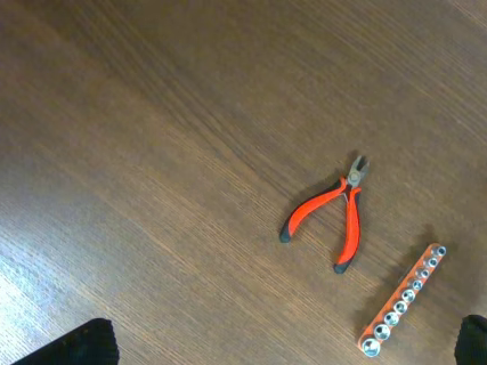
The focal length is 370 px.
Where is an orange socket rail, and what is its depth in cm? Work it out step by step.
Pixel: (378, 331)
Endpoints: (364, 352), (437, 244)
Size in the image = √((437 - 364)² + (352 - 244)²) = 130 px
True size ≈ 11.8 cm
Depth = focal length × true size / size in the image = 370 × 11.8 / 130 = 33.6 cm
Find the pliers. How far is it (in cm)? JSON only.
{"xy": [346, 187], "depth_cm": 35.0}
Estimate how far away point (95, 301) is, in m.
0.336
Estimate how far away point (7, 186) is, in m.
0.344
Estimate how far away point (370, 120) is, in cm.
36.7
